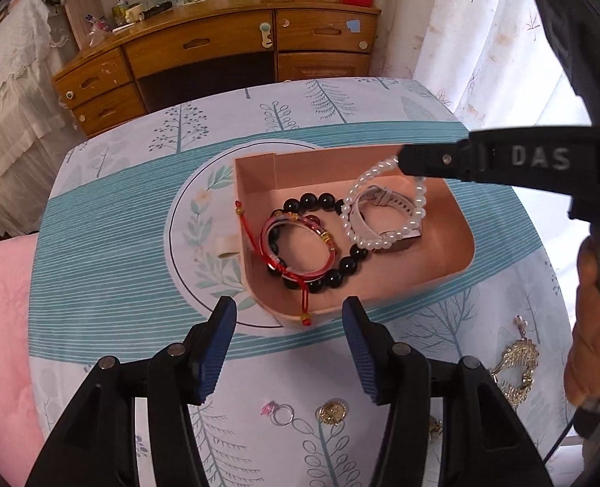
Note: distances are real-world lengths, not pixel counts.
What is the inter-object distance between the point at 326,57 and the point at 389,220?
0.75 meters

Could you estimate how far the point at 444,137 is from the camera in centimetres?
28.9

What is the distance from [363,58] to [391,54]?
14.3 cm

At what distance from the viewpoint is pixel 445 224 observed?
198 millimetres

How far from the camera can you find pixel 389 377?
70 mm

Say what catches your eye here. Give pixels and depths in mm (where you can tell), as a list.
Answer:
- gold filigree ornament [515,367]
- red cord [296,244]
- white pearl bracelet [351,221]
- wooden desk [215,47]: 570 mm
- pink stone [280,414]: 150 mm
- black bead bracelet [317,202]

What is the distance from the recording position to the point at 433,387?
0.07 metres

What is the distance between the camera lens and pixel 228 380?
16.0 centimetres

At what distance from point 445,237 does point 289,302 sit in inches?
5.89

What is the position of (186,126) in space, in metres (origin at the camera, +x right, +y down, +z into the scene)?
(-0.149, -0.154, 0.280)

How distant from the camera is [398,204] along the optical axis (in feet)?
0.72

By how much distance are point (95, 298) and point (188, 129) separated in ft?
0.77

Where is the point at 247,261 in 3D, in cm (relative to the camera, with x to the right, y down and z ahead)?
(-3.4, 1.2, 16.1)

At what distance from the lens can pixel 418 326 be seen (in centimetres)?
18.1

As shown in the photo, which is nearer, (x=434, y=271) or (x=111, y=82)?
(x=434, y=271)

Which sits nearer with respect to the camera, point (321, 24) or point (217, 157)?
point (217, 157)

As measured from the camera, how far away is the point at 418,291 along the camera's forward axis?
0.537ft

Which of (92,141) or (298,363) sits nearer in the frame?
(298,363)
